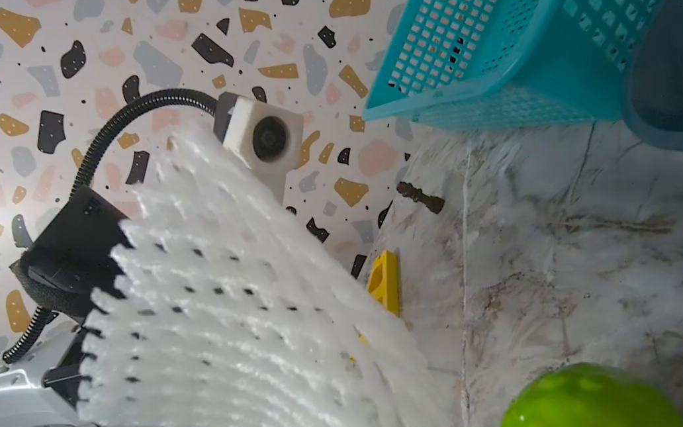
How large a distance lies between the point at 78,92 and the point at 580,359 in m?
0.697

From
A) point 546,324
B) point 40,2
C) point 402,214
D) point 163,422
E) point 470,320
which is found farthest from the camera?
point 40,2

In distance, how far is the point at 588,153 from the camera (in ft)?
1.038

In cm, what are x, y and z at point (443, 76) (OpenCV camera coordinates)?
(12.1, -14.8, 55.7)

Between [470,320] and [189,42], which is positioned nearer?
[470,320]

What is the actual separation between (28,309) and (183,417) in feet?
2.459

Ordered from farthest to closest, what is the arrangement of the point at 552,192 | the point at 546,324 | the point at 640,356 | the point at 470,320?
the point at 470,320, the point at 552,192, the point at 546,324, the point at 640,356

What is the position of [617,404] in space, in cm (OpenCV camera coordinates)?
(10.3, 6.6, 15.6)

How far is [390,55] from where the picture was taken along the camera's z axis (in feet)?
1.817

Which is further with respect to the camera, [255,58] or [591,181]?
[255,58]

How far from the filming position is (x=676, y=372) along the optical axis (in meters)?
0.196

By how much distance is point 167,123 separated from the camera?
2.234ft

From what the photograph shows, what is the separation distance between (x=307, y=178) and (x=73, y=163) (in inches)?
13.54

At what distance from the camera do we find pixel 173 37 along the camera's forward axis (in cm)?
66.6

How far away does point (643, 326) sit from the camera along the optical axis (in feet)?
0.724

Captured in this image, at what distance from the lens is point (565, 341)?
261mm

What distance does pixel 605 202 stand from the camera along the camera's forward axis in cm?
28.2

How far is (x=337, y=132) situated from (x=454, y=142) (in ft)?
0.741

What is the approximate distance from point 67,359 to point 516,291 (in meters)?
0.328

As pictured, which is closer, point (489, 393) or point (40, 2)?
point (489, 393)

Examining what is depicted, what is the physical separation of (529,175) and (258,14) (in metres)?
0.467

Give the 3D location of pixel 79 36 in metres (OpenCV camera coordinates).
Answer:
(-0.359, -0.220, 0.650)

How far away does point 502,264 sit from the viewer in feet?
1.150
